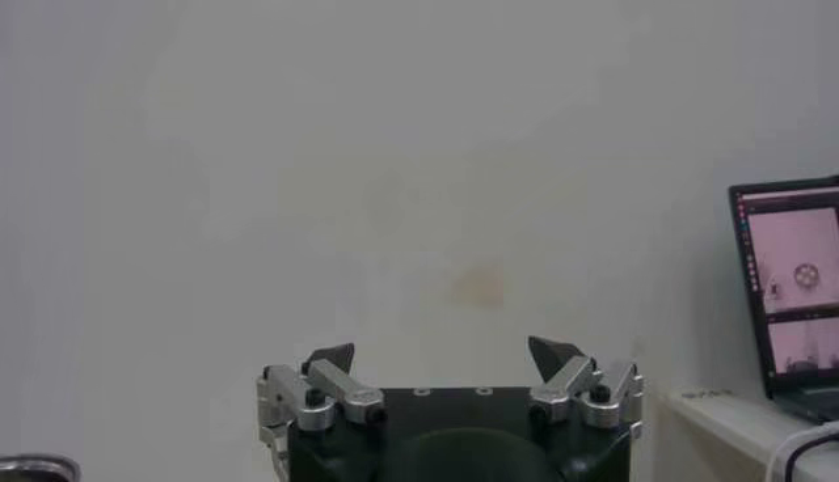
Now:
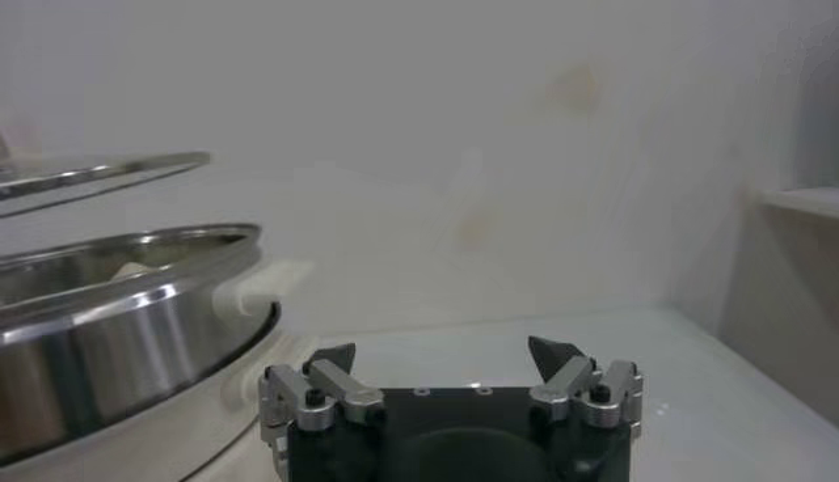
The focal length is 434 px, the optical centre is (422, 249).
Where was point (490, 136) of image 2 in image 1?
[395, 329]
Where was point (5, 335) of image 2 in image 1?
out of view
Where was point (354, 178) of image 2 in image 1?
[252, 367]
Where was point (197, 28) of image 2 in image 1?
[106, 211]
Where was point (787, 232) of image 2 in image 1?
[702, 434]
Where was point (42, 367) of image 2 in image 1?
out of view
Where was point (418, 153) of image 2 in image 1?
[321, 344]
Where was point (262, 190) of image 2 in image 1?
[151, 375]
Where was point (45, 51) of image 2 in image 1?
out of view
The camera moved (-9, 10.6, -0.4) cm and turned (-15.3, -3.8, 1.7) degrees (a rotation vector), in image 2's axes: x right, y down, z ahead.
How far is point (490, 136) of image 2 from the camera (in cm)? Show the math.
Same point in image 1: (395, 329)
Lens distortion: small
Without the rotation = (395, 329) rotated by (15.3, 3.8, -1.7) degrees = (425, 212)
Shift in y = 212 − 136 = 76 px
Pixels from centre = 212 − 249 = -37 px
Depth = (focal length × move down − pixels from centre × move ahead) / shift = (434 × 10.6 − (-37) × (-0.4)) / 76 = (4600.4 − 14.8) / 76 = 4585.6 / 76 = 60.3 cm
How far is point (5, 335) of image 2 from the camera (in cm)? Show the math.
Same point in image 1: out of view, so can't triangulate
Depth ≈ 21.0 cm
